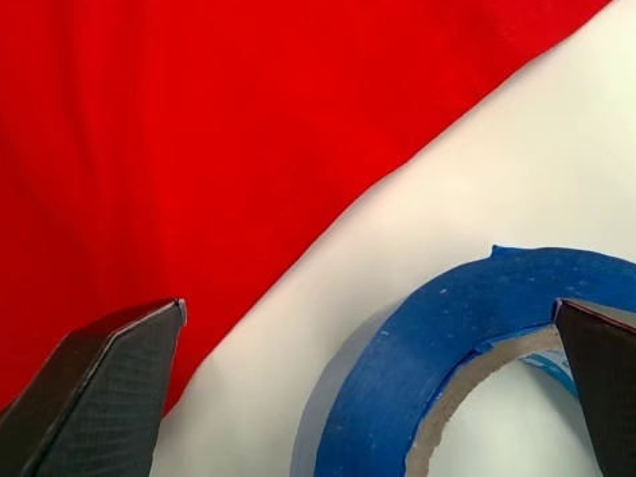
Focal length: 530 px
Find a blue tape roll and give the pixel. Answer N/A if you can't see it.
[506, 409]
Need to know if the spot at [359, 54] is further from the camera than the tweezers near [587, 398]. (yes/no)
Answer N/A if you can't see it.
N/A
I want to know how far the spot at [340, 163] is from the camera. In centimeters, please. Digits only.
15.1
